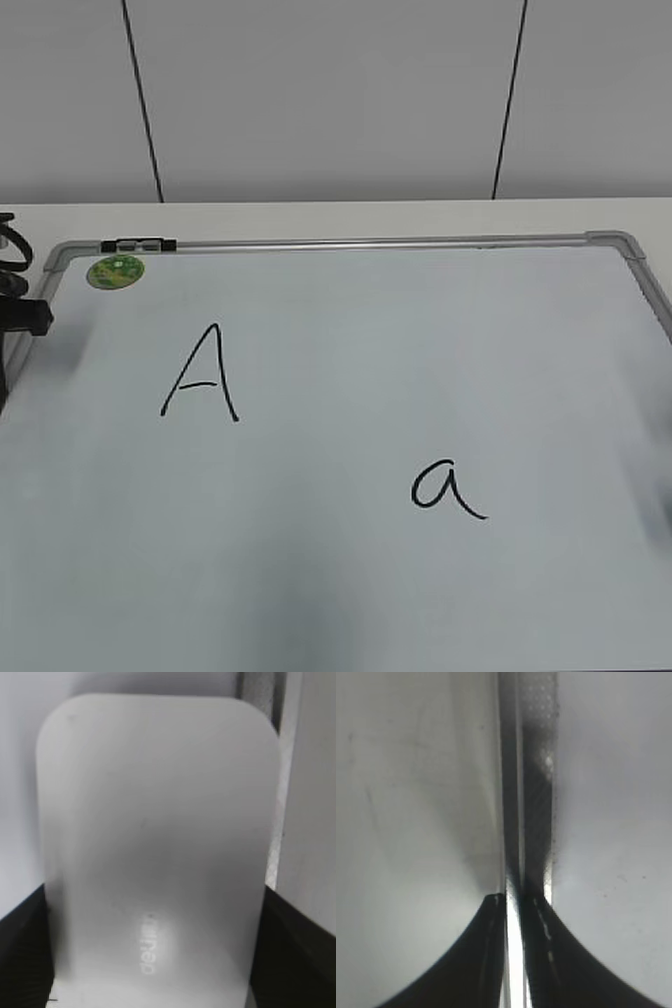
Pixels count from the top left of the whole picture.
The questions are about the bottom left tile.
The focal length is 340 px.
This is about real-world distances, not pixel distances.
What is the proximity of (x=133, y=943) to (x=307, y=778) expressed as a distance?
0.262ft

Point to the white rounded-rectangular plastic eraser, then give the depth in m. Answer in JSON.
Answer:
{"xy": [156, 847], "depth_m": 0.089}

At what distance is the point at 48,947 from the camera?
10.0 centimetres

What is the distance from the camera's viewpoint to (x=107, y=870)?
9.1 centimetres

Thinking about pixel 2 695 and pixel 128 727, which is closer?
pixel 128 727

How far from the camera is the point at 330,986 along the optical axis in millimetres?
67

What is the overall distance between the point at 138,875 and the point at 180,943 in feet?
0.078

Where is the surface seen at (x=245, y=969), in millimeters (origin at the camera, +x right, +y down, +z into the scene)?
(22, 38, 103)

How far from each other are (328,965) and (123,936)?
0.052 metres

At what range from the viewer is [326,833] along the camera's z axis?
5.07 inches

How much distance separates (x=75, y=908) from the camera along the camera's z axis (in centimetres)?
9.5

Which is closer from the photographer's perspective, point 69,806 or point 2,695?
point 69,806

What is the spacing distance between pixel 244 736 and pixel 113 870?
4.7 centimetres

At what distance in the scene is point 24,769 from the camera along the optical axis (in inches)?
4.61

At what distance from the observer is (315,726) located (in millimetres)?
114

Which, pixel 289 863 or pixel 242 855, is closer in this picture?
pixel 242 855

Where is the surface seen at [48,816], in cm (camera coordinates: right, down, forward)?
(-3.1, -0.6, 8.7)

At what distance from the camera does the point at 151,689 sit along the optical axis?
4.10 inches
